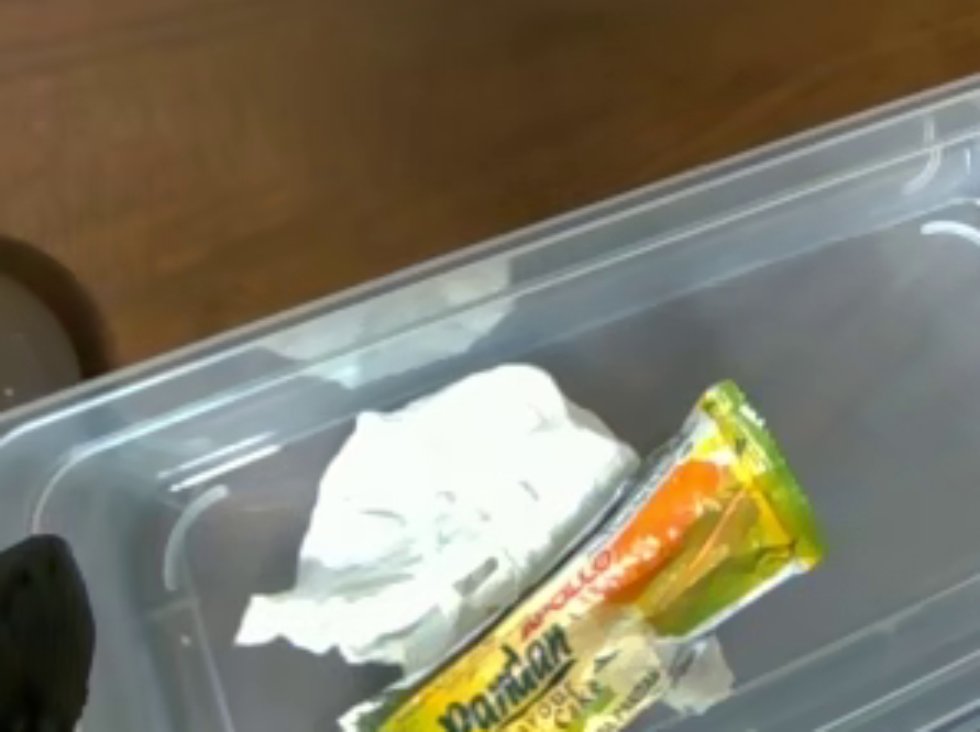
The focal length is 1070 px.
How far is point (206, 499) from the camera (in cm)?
30.7
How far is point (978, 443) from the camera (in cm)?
34.0
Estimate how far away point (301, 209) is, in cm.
34.2
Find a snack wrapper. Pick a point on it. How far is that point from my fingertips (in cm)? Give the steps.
Where the fingertips would meet: pixel (592, 629), depth ~ 9.5 cm
Snack wrapper: pixel (711, 539), depth ~ 28.1 cm
Forward = object depth - fingertip depth = 28.1 - 9.5 = 18.6 cm
Right of the fingertips ~ 3.1 cm
Down from the fingertips ~ 4.5 cm
Straight-line distance = sqrt(forward**2 + right**2 + down**2) = sqrt(18.6**2 + 3.1**2 + 4.5**2) = 19.4 cm
